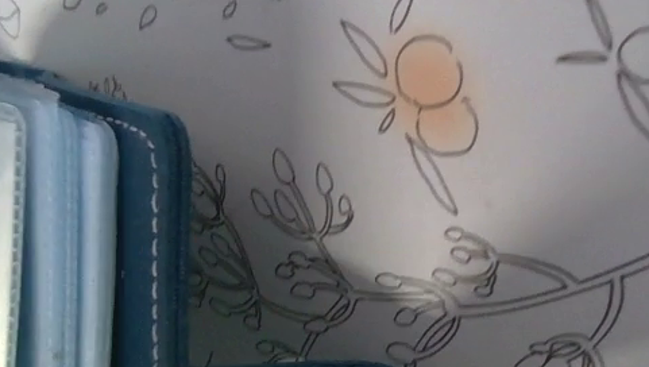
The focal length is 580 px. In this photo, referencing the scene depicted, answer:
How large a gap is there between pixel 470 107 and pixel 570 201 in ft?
0.06

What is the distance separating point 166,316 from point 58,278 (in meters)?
0.01

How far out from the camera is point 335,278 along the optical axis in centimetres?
10.2

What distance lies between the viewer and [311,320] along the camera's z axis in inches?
4.28

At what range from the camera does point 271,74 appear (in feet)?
0.32

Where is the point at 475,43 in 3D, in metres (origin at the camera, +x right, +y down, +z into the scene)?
(0.020, -0.019, 0.076)

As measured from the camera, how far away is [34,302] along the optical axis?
83 mm

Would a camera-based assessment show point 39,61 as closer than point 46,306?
No

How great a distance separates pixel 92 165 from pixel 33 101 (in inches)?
0.44

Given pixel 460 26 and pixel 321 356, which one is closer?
pixel 460 26

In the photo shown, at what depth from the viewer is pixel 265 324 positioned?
0.12 m

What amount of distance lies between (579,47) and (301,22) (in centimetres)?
4.2

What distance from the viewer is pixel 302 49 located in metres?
0.09

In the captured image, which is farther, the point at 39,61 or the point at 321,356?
the point at 39,61

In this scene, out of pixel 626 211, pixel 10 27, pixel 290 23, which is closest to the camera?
pixel 626 211

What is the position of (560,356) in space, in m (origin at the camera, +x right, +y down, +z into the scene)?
(0.035, 0.026, 0.081)

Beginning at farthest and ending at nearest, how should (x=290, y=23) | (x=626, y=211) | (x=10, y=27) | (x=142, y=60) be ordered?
(x=10, y=27)
(x=142, y=60)
(x=290, y=23)
(x=626, y=211)

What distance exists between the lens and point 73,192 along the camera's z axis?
81 mm

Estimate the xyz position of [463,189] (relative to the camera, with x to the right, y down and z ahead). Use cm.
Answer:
(2.0, 0.1, 8.3)

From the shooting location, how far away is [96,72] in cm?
12.4

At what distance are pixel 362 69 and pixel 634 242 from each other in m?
0.05

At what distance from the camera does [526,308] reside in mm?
82

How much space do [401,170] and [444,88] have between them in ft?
0.05
